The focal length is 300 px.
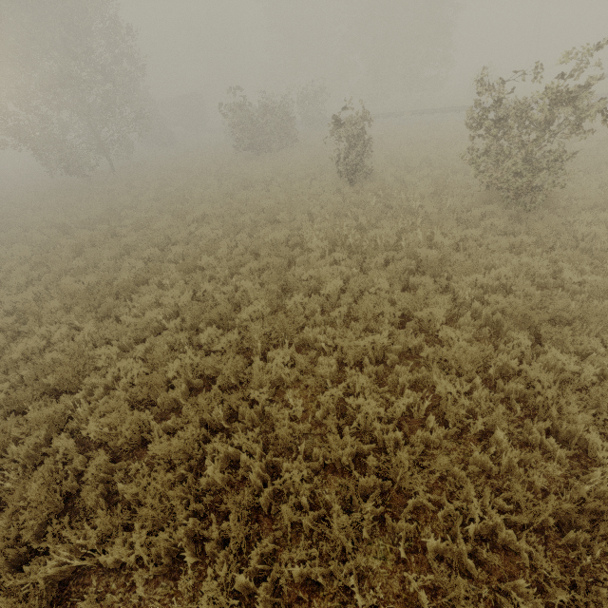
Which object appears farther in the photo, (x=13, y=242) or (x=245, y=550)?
(x=13, y=242)

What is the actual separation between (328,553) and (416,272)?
21.4 ft

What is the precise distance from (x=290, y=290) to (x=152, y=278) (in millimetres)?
4517

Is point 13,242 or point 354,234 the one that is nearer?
point 354,234

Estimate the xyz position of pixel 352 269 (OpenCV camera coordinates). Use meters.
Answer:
(1.30, -0.92, 8.05)

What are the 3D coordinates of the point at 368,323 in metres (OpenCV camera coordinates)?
(1.35, 0.41, 6.39)

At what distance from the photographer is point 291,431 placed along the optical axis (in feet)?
15.2

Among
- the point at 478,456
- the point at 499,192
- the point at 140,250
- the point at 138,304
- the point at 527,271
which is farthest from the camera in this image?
the point at 140,250

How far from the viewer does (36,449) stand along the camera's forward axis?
5305 mm

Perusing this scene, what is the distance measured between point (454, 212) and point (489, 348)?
5.46 metres

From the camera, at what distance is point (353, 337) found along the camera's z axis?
5.81 metres

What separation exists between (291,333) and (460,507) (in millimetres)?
3960

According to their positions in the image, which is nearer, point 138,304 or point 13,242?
point 138,304

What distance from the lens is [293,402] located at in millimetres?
5102

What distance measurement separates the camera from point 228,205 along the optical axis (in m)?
14.5

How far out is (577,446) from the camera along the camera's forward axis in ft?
13.5

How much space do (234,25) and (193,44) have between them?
353 inches

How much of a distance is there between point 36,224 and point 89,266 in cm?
1115

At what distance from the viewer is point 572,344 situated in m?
5.11

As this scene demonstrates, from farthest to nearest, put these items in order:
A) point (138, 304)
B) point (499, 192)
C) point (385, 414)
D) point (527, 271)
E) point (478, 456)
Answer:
point (499, 192)
point (138, 304)
point (527, 271)
point (385, 414)
point (478, 456)

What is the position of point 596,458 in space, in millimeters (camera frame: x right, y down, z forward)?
(3697, 1954, 3848)

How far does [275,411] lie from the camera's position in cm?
513
